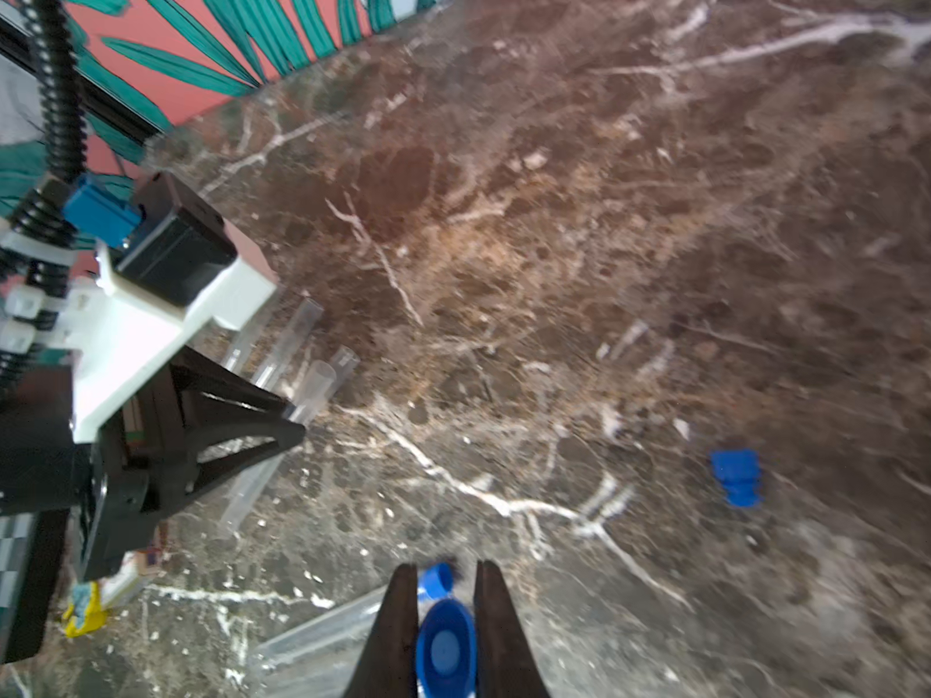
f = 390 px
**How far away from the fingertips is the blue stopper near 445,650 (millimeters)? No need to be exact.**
about 20 mm

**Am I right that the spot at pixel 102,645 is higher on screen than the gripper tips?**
no

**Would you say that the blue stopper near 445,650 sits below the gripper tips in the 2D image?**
yes

